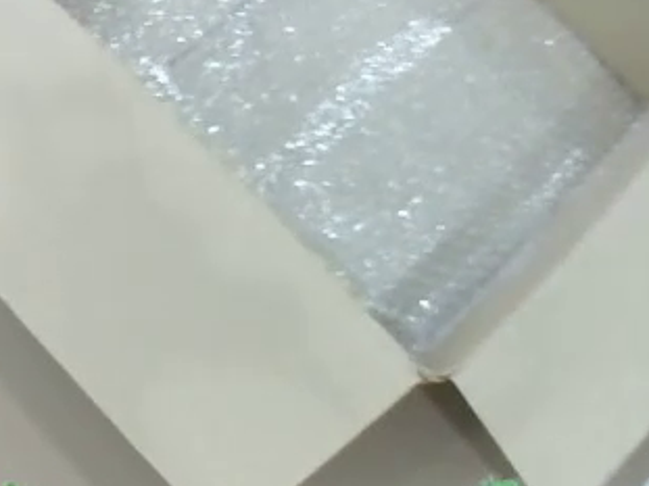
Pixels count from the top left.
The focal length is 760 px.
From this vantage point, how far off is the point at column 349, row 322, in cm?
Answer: Estimated at 32 centimetres.
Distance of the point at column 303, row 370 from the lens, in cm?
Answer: I'd estimate 33 centimetres.
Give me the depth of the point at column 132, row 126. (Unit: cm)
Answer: The camera is 34 centimetres from the point at column 132, row 126.
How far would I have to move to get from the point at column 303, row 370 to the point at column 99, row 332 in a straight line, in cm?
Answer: Estimated: 10 centimetres.
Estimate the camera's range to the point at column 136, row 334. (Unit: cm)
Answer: Approximately 34 centimetres.
